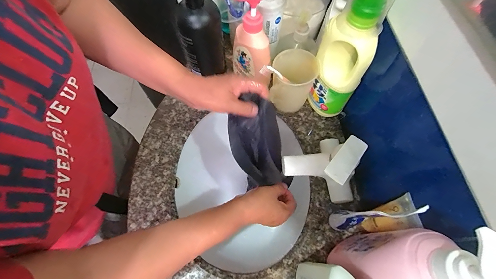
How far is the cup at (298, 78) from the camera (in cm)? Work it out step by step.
Edge pixels: (293, 48), (293, 113)
Actual size ~ 13.8 cm
Size in pixels = 113 - 48 = 65 px
Focal length ~ 230 px
Distance from the camera = focal length * actual size / size in pixels = 230 * 13.8 / 65 = 48.8 cm
